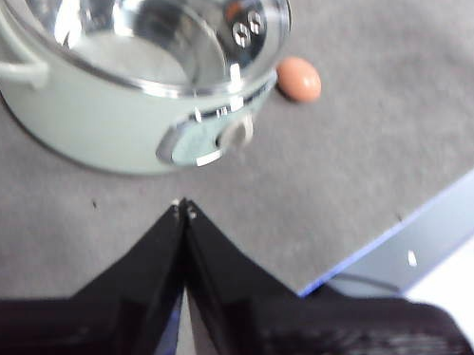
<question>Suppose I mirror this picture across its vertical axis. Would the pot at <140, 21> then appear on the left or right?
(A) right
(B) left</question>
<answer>(A)</answer>
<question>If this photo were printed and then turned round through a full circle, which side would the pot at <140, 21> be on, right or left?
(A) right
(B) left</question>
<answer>(B)</answer>
